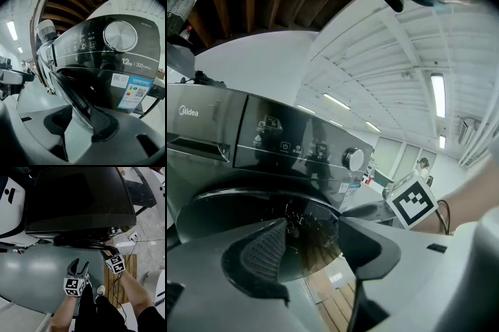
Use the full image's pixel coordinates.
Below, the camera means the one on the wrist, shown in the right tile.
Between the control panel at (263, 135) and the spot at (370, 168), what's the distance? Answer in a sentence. The spot at (370, 168) lies at a distance from the control panel at (263, 135) of about 241.0 inches.
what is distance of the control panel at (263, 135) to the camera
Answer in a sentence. By my estimate, the control panel at (263, 135) is 6.2 inches from the camera.
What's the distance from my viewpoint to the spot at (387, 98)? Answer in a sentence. The image puts the spot at (387, 98) at a depth of 106.8 inches.
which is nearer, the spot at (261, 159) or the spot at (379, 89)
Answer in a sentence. Between the spot at (261, 159) and the spot at (379, 89), the one closer to the camera is the spot at (261, 159).
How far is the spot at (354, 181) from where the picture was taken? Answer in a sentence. In this image, the depth of the spot at (354, 181) is roughly 14.5 inches.
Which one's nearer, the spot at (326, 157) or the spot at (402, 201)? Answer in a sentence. For the spot at (326, 157) versus the spot at (402, 201), closer to the camera is the spot at (402, 201).
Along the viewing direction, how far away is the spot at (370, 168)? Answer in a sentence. The camera is separated from the spot at (370, 168) by 231.2 inches.
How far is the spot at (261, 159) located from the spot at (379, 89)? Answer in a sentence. The distance of the spot at (261, 159) from the spot at (379, 89) is about 131.0 inches.
